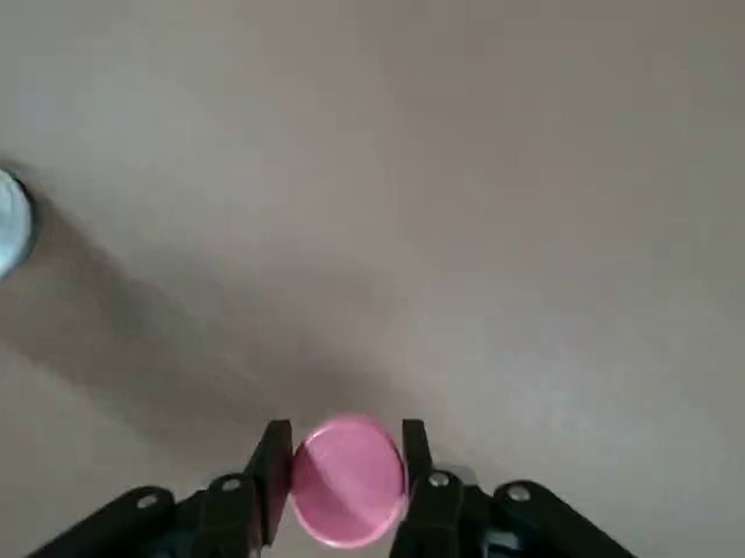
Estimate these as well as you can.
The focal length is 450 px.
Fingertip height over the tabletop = 65 mm
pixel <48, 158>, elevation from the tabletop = 0 mm
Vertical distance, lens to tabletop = 226 mm
